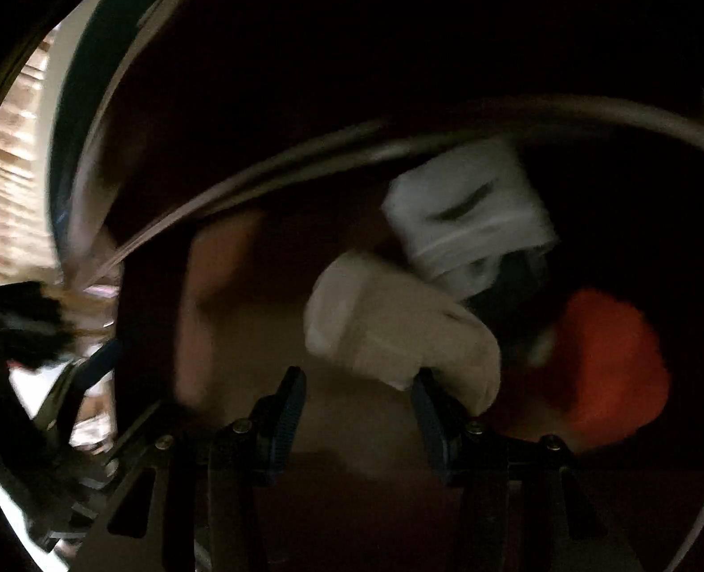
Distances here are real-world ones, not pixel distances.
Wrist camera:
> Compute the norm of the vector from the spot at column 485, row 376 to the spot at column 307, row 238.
Around 18.0 cm
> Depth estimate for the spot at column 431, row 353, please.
Around 10.5 cm
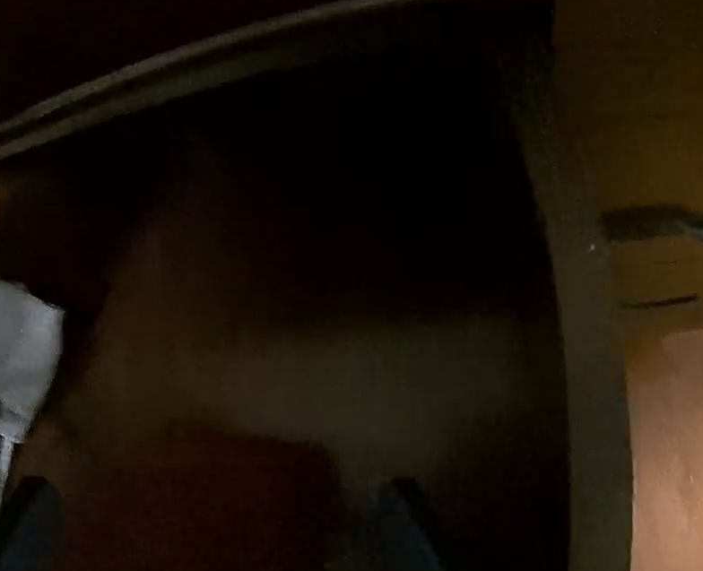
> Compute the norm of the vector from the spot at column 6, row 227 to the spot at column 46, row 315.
Around 5.5 cm
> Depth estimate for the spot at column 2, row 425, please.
Around 16.5 cm
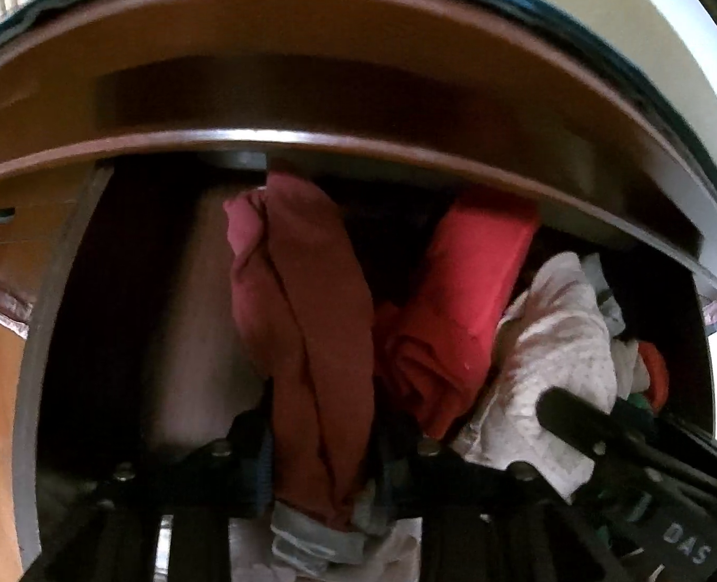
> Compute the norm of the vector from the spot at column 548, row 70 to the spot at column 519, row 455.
Around 13.0 cm
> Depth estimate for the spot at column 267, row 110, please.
Around 6.9 cm
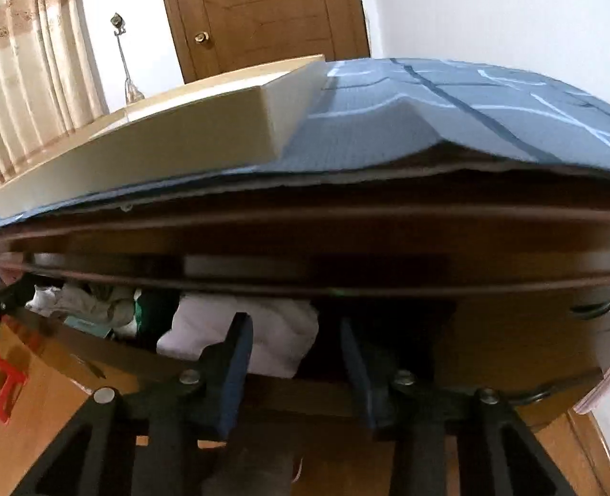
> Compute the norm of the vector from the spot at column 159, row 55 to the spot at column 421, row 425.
Around 153.1 cm
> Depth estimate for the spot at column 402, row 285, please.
Around 8.9 cm
